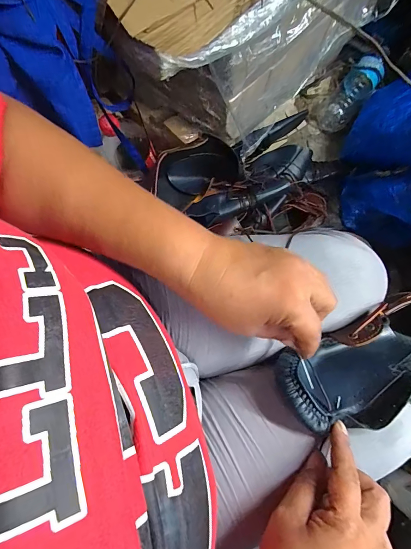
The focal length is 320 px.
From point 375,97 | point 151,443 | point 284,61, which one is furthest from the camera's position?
point 375,97

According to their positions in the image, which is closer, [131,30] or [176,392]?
[176,392]

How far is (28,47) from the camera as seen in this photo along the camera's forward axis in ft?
1.095

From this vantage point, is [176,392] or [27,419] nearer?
[27,419]

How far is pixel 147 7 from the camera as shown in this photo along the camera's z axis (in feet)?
1.181

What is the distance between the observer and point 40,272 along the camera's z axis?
0.161 meters

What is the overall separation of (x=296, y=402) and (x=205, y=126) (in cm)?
49.7

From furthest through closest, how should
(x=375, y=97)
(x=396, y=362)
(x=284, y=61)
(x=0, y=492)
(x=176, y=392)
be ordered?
(x=375, y=97) → (x=284, y=61) → (x=396, y=362) → (x=176, y=392) → (x=0, y=492)

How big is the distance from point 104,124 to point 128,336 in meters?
0.412

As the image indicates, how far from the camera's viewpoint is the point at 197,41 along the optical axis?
1.287ft

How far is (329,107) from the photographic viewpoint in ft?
2.601

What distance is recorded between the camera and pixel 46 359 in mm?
141

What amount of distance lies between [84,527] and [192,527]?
0.097m

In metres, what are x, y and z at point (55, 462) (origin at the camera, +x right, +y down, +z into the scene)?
(-0.060, 0.075, 0.129)

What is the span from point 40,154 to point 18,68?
187mm

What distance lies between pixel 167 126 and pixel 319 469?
0.592 metres

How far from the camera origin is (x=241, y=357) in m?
0.331

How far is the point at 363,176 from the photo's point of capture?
71.2 cm

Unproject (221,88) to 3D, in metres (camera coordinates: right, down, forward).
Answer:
(0.023, -0.271, 0.474)

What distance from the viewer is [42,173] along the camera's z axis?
231mm

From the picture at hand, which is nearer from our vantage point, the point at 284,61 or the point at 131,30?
the point at 131,30

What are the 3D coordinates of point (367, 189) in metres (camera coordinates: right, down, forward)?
(0.359, -0.187, 0.719)

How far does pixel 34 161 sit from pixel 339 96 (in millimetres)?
790
